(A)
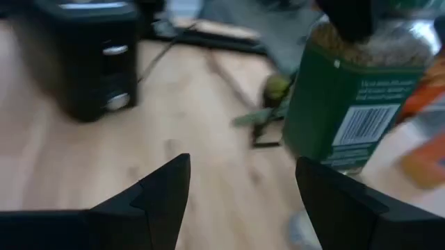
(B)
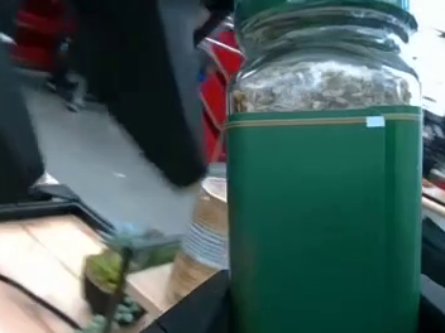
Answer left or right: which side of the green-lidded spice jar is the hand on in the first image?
left
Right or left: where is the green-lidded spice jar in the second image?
right
